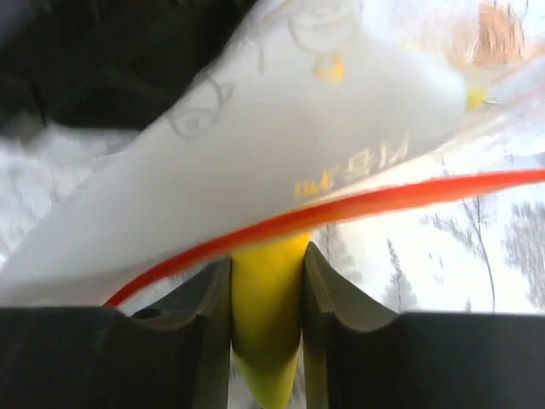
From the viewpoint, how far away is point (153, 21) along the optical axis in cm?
6.9

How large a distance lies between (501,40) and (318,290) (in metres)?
0.159

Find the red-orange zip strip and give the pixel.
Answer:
[358,203]

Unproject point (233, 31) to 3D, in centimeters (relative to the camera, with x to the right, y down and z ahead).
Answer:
(-1.2, -5.2, 9.9)

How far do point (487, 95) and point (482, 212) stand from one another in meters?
0.056

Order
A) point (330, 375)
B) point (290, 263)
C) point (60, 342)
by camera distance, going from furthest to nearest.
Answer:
1. point (290, 263)
2. point (330, 375)
3. point (60, 342)

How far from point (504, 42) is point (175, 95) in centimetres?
15.8

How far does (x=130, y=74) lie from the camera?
9.0 centimetres

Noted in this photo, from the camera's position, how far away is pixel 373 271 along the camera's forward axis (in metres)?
0.150

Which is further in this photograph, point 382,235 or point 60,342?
point 382,235

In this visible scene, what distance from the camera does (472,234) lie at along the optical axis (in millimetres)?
149

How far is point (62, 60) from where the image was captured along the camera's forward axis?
66 mm

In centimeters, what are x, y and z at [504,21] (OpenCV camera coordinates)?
(11.3, -9.1, 16.1)

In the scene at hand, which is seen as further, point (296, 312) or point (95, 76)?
point (296, 312)

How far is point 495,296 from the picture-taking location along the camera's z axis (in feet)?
0.477

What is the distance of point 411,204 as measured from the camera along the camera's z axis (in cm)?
15.2

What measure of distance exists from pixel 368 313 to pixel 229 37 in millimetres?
87

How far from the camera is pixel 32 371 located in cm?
3.0
